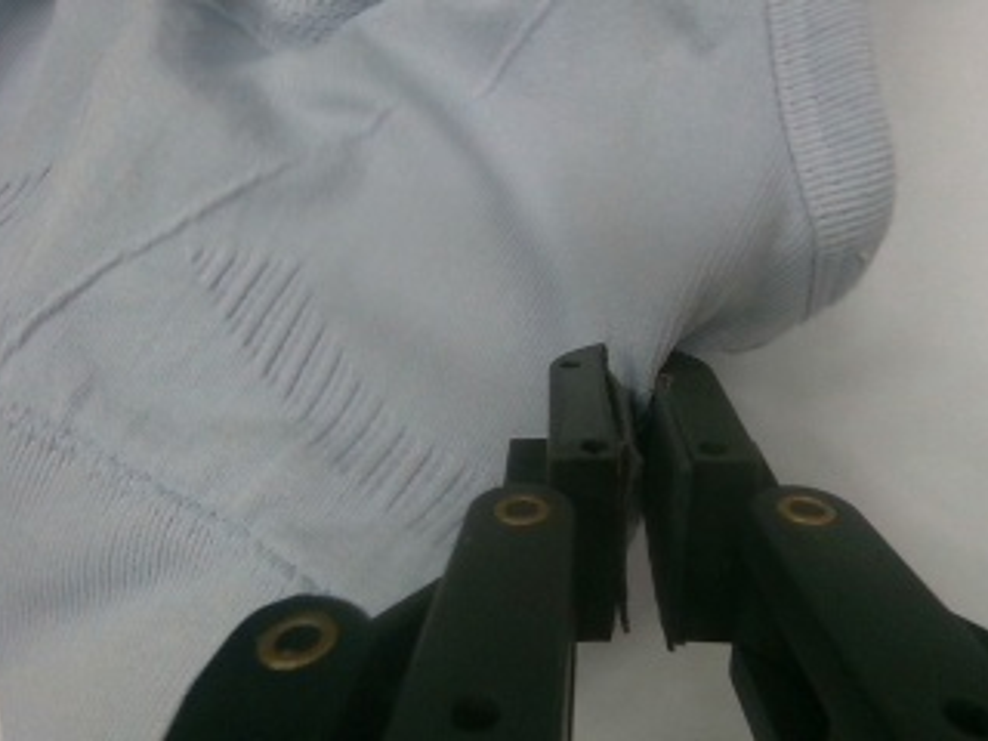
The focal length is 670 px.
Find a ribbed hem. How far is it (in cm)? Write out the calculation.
Pixel: (828, 100)
Edges: (792, 157), (887, 144)
Span in the image = √((887 - 792)² + (157 - 144)²) = 96 px
Physical span ≈ 1.3 cm
Depth = focal length × physical span / span in the image = 670 × 1.3 / 96 = 9.1 cm
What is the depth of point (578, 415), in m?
0.08
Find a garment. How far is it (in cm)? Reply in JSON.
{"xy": [282, 214], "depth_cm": 14.2}
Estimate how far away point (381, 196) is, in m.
0.14
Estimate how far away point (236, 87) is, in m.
0.17
